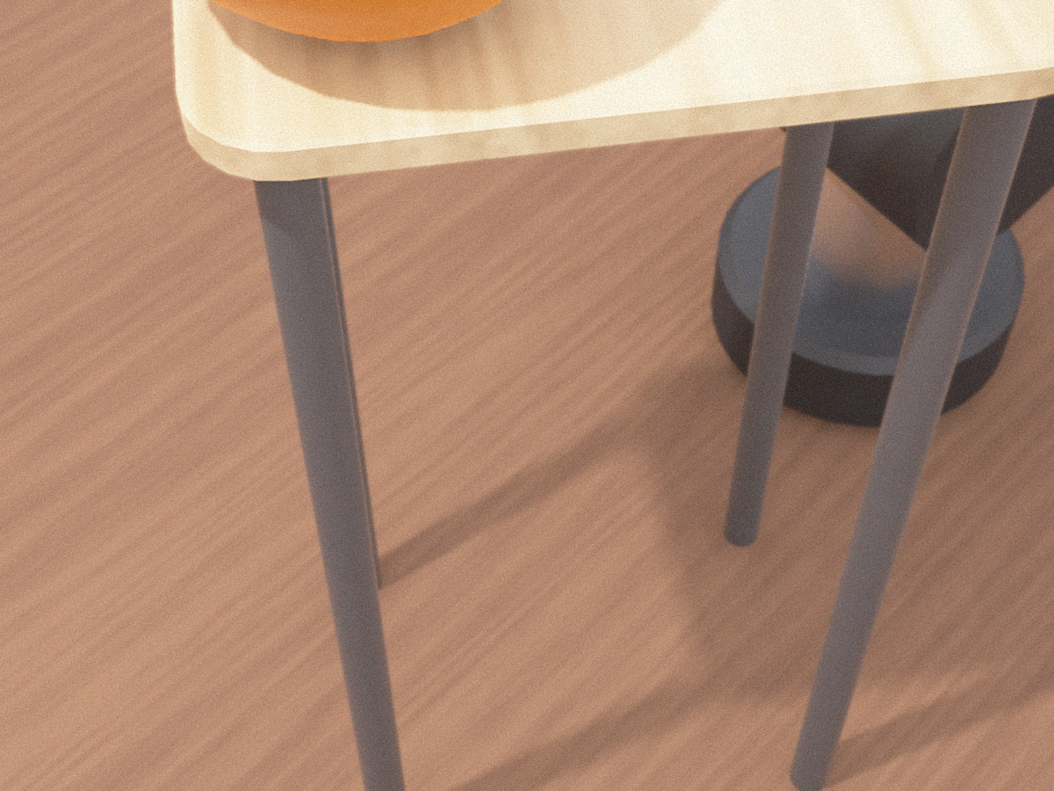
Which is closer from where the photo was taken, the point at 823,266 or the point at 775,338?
the point at 775,338

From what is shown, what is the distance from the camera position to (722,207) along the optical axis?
0.62 metres

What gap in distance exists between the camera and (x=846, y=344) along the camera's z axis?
0.53 meters

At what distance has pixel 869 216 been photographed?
50.6cm

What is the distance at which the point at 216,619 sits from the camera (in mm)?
510

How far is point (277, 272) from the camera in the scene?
0.28 m

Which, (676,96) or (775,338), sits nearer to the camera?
(676,96)

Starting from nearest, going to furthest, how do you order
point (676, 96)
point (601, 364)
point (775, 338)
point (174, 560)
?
1. point (676, 96)
2. point (775, 338)
3. point (174, 560)
4. point (601, 364)

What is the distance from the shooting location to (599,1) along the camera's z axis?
27.0cm

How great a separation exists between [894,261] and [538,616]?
154 mm

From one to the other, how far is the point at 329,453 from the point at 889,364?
10.21 inches

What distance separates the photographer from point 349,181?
62.6 centimetres

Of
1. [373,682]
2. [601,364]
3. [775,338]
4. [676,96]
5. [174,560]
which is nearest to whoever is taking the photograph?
[676,96]

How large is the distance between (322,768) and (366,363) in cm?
14.9

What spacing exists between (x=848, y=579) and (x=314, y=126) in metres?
0.19

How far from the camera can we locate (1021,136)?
28.0 cm

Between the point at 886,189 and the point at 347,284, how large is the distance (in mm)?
206

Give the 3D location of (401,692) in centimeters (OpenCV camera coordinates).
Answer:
(-3.7, 8.7, 49.5)

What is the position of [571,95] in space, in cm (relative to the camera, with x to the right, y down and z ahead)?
(0.7, -4.6, 25.6)

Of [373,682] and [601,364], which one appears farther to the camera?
[601,364]

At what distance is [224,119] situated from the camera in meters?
0.25

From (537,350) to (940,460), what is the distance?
0.14 meters

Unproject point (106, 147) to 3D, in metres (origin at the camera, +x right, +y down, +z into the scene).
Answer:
(-0.159, -0.094, 0.638)
